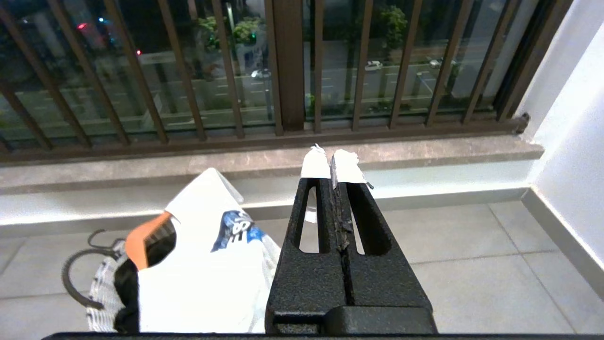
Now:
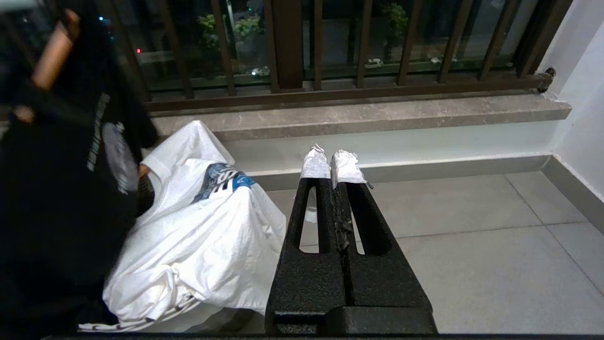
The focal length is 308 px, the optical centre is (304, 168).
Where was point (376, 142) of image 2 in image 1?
[370, 178]
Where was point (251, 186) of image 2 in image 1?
[262, 238]
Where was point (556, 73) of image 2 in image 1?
[531, 119]
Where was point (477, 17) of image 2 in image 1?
[459, 70]
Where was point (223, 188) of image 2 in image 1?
[239, 239]
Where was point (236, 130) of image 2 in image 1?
[244, 170]
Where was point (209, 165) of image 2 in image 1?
[224, 212]
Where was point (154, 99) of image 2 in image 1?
[170, 142]
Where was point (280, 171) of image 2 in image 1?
[284, 202]
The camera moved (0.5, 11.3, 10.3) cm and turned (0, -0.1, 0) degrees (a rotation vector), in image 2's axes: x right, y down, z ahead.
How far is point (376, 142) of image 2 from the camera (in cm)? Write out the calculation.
Match in image 1: (370, 178)
Lens distortion: small
Corrected for the turn = (370, 178) rotated by (0, 0.1, 0) degrees = (371, 178)
Disparity in y = 178 - 142 = 36 px
Pixels from centre = 178 - 168 = 10 px
Depth = (focal length · move down - pixels from centre · move ahead) / disparity = (308 · 11.3 - 10 · 10.3) / 36 = (3480.4 - 103) / 36 = 3377.4 / 36 = 93.8 cm
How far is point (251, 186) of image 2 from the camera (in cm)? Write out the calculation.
Match in image 1: (262, 238)
Lens distortion: small
Corrected for the turn = (262, 238) rotated by (0, 0.1, 0) degrees = (263, 238)
Disparity in y = 238 - 186 = 52 px
Pixels from centre = 238 - 168 = 70 px
Depth = (focal length · move down - pixels from centre · move ahead) / disparity = (308 · 11.3 - 70 · 10.3) / 52 = (3480.4 - 721) / 52 = 2759.4 / 52 = 53.1 cm
